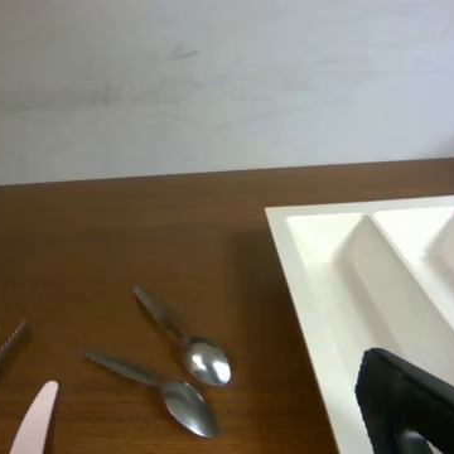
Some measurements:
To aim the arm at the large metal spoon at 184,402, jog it 1.2cm right and 15.2cm down.
